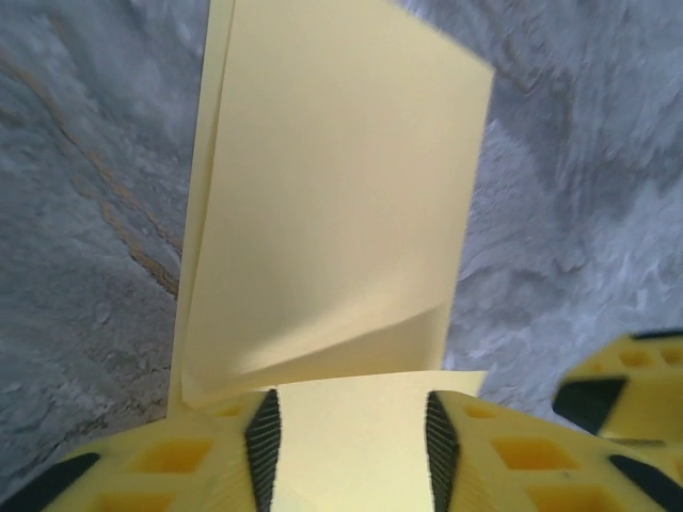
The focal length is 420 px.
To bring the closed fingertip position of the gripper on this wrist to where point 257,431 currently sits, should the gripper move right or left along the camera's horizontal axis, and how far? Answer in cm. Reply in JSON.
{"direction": "left", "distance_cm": 1.8}

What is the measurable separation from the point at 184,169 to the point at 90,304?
1.20 inches

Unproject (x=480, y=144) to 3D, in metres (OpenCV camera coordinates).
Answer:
(0.047, -0.039, 0.147)

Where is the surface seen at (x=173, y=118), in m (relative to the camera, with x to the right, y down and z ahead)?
(-0.033, -0.026, 0.079)

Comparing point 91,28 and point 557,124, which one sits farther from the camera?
point 557,124

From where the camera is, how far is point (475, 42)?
135mm

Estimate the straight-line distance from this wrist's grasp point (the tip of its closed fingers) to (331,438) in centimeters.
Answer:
3.6

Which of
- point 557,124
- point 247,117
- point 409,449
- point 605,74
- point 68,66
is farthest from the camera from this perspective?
point 605,74

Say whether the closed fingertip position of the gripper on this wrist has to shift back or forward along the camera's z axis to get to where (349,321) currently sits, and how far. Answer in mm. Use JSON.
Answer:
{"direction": "forward", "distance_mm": 27}

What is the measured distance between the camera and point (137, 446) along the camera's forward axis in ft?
0.217

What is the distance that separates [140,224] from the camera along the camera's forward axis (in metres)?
0.079

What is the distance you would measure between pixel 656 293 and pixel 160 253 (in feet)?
1.356

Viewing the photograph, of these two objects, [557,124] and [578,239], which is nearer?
[557,124]

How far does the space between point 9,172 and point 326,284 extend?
70 millimetres

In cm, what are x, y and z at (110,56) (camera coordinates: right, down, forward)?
(-4.0, -3.4, 7.1)

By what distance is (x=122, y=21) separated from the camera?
0.233 ft

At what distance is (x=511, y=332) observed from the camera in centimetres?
18.8

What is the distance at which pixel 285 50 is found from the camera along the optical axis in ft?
0.301

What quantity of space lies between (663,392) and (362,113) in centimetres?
13.2

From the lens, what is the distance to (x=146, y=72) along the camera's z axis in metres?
0.075

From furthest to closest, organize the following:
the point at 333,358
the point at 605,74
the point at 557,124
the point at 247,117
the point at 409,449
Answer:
1. the point at 605,74
2. the point at 557,124
3. the point at 409,449
4. the point at 333,358
5. the point at 247,117

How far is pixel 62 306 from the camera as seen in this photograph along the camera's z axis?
0.238 ft

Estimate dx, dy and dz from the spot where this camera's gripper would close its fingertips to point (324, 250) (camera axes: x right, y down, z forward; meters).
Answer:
(-0.007, -0.037, 0.016)

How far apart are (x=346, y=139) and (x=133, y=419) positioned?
8.0 centimetres

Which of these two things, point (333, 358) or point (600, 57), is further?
point (600, 57)

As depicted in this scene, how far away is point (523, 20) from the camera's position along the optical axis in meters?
0.151

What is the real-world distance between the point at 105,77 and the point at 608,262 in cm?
28.2
